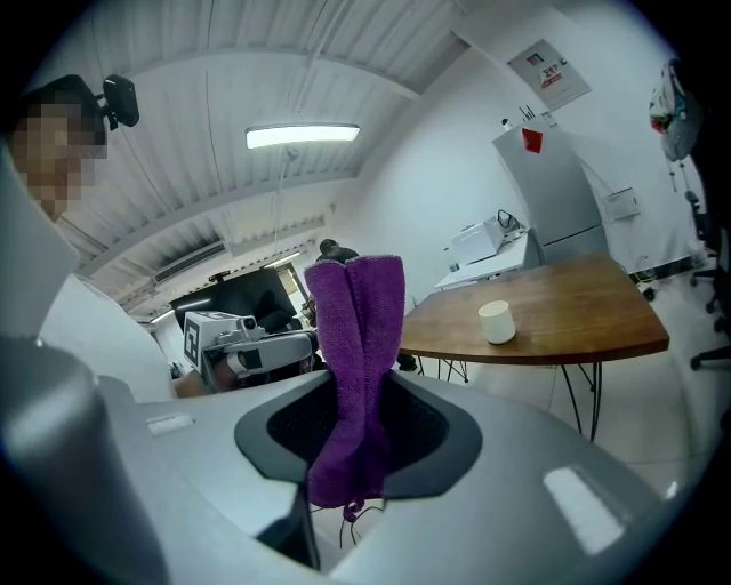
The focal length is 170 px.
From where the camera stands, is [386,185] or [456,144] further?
[386,185]

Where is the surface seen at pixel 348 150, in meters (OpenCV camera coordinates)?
(-0.209, -2.249, 2.363)

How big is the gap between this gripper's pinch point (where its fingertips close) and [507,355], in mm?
447

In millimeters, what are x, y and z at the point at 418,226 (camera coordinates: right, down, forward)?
(855, -933, 2451)

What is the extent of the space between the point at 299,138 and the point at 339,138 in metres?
0.475

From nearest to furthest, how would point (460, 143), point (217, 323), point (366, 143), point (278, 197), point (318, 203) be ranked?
point (217, 323) → point (460, 143) → point (366, 143) → point (278, 197) → point (318, 203)

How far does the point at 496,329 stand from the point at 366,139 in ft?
10.185

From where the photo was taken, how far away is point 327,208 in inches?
156.02

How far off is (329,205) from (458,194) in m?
2.972

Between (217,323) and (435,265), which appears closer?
(217,323)

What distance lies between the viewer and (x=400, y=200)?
8.203ft

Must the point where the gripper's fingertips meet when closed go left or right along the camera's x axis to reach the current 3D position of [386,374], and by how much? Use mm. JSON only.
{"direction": "right", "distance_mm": 21}

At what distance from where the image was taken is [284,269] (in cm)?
481.3

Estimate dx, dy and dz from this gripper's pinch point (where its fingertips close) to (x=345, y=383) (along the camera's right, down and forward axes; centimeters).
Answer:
(-0.2, 0.1, -1.5)

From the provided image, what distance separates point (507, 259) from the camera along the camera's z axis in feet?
2.857

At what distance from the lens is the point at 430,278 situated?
8.635 feet

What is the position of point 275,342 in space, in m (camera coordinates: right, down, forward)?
(-0.083, 0.051, 0.152)

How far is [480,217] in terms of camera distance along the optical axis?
1.731m

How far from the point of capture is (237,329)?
0.652 ft

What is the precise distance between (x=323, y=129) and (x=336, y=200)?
7.957 ft

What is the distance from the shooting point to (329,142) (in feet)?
6.648

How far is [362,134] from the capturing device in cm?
209.6

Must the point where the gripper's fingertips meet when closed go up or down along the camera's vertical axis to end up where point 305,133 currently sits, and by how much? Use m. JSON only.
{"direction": "up", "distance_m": 1.556}

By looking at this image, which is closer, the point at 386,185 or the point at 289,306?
the point at 289,306

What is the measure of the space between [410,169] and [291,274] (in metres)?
4.051

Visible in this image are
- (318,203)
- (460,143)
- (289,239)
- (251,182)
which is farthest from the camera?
(289,239)

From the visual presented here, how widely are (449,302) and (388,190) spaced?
2.382m
